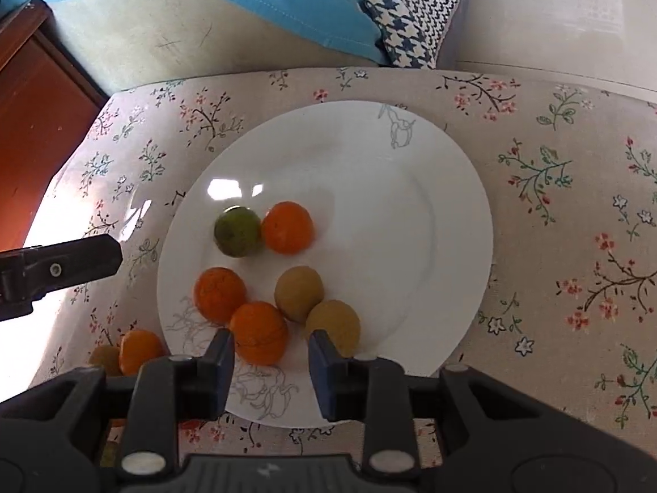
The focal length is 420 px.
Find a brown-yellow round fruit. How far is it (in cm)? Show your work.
Position in the image: (299, 287)
Endpoints: (281, 311), (316, 271)
Apparent span = sqrt((316 - 281)^2 + (311 - 271)^2) = 53 px
Physical span ≈ 2.7 cm
Distance from the camera = focal length * physical span / apparent span = 420 * 2.7 / 53 = 21.4 cm
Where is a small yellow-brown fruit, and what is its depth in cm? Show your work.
Position in the image: (330, 315)
Endpoints: (310, 312), (359, 337)
Apparent span = sqrt((359 - 310)^2 + (337 - 312)^2) = 55 px
Physical span ≈ 2.7 cm
Distance from the camera = focal length * physical span / apparent span = 420 * 2.7 / 55 = 20.6 cm
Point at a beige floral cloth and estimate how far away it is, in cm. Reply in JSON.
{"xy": [601, 315], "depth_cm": 15.7}
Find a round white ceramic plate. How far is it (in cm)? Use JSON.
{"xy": [393, 198], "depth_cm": 23.4}
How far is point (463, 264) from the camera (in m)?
0.191
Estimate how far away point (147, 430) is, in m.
0.065
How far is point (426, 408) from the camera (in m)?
0.085
